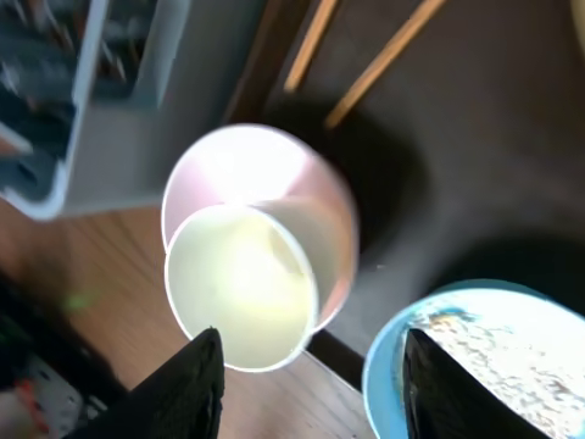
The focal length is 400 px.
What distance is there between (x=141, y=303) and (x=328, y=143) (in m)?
0.212

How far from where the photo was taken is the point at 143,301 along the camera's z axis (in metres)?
0.333

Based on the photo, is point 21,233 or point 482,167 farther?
point 21,233

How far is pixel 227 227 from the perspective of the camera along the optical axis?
18.8cm

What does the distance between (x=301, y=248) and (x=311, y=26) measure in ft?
0.439

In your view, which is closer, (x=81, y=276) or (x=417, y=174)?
(x=417, y=174)

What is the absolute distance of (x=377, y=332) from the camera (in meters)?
0.245

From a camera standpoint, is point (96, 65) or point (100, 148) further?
point (100, 148)

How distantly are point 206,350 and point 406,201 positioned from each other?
0.520 ft

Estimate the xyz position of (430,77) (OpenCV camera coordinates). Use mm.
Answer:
(72, -74, 202)

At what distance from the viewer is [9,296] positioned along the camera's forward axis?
40.6 centimetres

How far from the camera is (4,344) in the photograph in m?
0.377

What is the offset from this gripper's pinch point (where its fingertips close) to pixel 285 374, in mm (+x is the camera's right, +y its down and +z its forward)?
(-8, 78, 191)

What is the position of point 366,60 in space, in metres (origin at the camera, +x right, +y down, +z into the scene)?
(0.040, -0.087, 0.213)

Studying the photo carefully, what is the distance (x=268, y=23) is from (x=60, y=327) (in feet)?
1.127

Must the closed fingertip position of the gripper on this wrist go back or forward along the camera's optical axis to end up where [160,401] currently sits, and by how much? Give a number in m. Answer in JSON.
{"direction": "back", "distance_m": 0.026}

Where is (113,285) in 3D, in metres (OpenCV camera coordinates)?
(-0.152, 0.057, 0.344)

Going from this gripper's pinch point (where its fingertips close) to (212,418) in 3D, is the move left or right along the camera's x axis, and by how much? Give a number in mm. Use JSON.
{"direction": "left", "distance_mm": 22}

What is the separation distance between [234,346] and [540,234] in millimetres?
161

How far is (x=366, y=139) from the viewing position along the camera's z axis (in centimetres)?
22.2

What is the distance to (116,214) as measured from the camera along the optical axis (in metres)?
0.325

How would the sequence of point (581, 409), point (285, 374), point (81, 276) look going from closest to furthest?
1. point (581, 409)
2. point (285, 374)
3. point (81, 276)

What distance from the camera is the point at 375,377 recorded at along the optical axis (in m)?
0.211

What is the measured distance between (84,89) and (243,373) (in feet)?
0.731

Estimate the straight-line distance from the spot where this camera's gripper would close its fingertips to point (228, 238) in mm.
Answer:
106

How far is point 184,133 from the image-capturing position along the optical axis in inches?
9.50

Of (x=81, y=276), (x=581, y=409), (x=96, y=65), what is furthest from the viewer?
(x=81, y=276)
